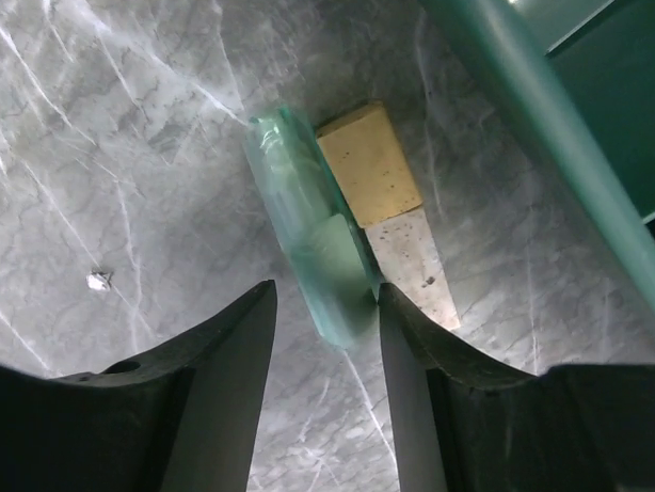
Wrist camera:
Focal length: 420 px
straight-line distance the pale green eraser block at [312, 241] to the beige eraser block at [368, 161] - 30 mm
lens-to-pixel [426, 200] distance - 142 mm
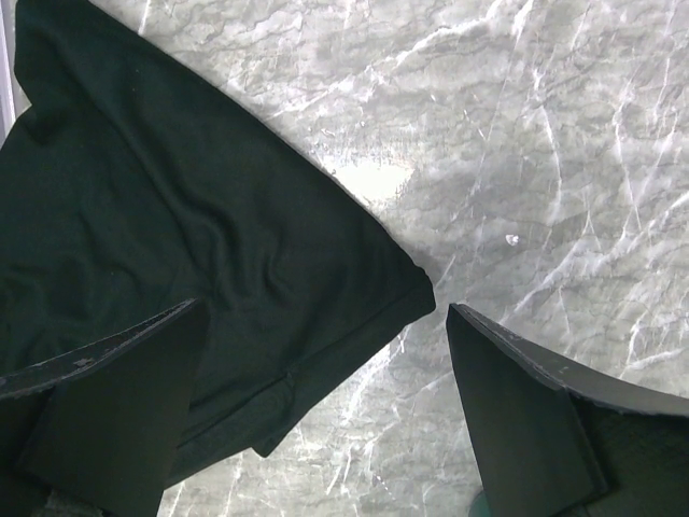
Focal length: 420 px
straight-line distance the black cloth at [162, 215] to pixel [212, 344] - 84 mm
lens-to-black cloth at [162, 215] distance - 255 mm
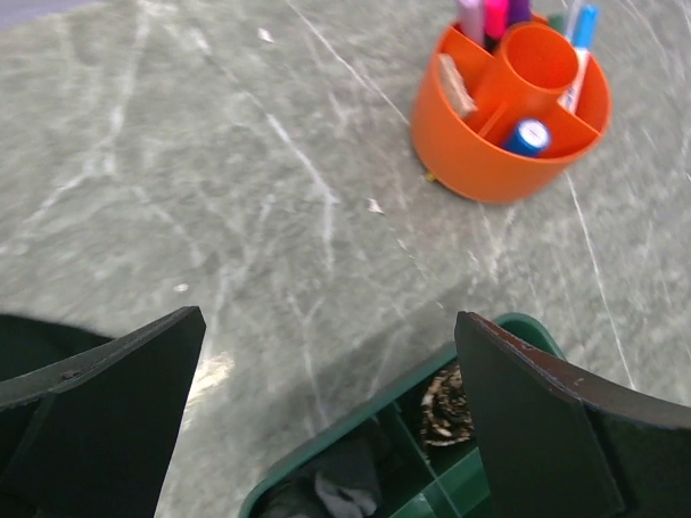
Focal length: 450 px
straight-line distance the blue-capped pen at [582, 25] to the beige block at [453, 83] - 111 mm
lens-to-beige block at [453, 83] distance - 368 mm
